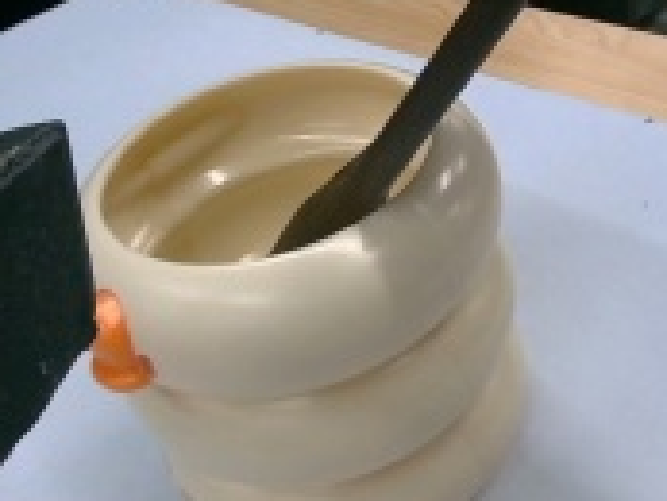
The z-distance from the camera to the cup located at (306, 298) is 16.5 cm.
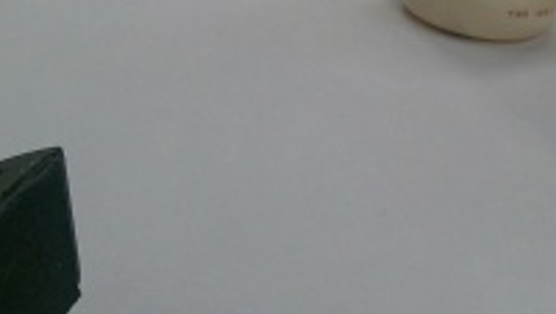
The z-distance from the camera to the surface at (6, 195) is 7.8 cm.
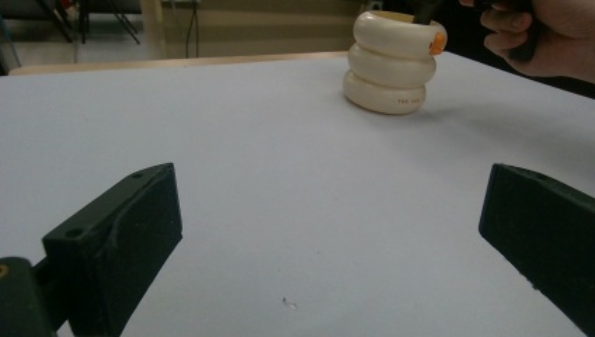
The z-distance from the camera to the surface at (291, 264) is 17.2 cm.
